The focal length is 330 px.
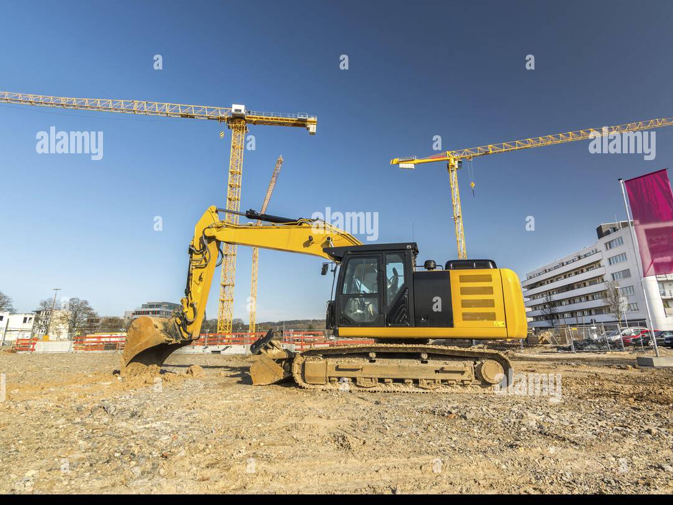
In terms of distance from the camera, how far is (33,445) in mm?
4163

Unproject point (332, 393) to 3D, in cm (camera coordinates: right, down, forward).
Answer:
(-8, 333, 777)

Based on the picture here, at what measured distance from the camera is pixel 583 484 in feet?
9.63

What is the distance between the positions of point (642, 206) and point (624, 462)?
17769 millimetres

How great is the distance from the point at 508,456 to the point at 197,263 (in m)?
9.12

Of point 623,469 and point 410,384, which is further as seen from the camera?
point 410,384

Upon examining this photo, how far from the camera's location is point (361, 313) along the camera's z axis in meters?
8.09

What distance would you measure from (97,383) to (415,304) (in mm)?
8555

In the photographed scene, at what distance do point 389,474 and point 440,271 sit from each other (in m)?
5.43

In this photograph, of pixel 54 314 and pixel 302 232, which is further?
pixel 54 314

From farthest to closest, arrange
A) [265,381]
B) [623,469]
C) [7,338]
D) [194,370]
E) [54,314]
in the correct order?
[54,314]
[7,338]
[194,370]
[265,381]
[623,469]

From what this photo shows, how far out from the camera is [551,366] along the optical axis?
1452 centimetres

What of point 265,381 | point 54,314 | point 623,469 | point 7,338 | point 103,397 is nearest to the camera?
point 623,469

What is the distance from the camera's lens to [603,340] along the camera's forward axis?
86.8 feet

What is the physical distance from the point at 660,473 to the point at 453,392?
4.42 meters

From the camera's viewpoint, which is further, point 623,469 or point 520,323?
point 520,323

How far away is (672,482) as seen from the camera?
2.95m

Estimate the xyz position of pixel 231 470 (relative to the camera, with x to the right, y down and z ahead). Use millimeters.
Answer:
(-1050, 2195, 3331)

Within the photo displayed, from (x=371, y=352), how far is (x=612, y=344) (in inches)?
1174

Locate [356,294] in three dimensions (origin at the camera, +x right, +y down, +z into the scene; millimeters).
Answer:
(501, 1065, 8166)

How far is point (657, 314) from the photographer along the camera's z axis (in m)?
48.4

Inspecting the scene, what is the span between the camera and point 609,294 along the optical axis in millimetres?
55290

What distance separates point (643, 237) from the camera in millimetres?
15949
